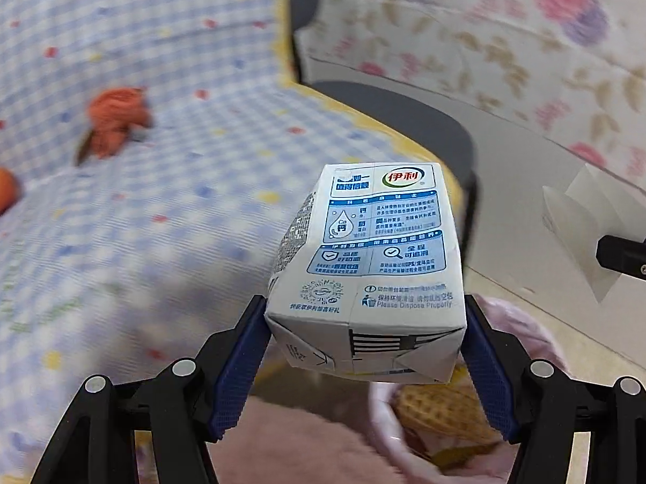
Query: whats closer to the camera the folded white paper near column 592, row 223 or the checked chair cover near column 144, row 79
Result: folded white paper
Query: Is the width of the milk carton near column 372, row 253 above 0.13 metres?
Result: No.
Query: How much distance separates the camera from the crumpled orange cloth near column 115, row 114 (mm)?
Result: 310
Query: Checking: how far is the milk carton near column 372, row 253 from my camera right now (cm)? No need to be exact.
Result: 13
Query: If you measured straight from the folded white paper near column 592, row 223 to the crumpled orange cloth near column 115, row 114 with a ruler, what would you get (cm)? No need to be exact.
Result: 48
